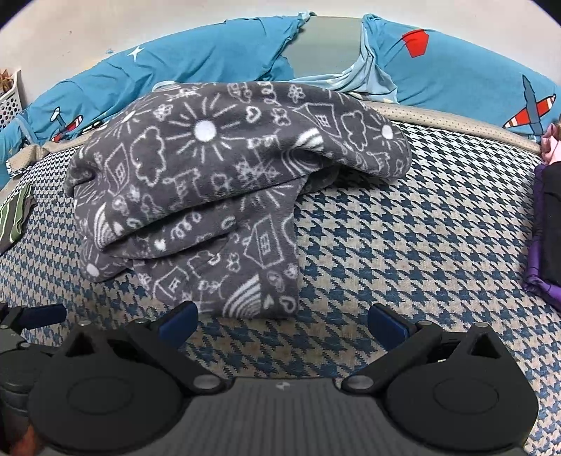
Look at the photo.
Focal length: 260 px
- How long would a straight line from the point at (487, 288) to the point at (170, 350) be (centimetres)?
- 27.6 cm
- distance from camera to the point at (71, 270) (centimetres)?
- 26.5 cm
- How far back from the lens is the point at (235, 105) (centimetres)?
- 18.2 cm
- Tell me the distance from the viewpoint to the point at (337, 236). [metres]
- 0.256 m
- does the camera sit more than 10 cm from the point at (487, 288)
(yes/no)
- Yes
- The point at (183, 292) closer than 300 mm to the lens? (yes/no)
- Yes
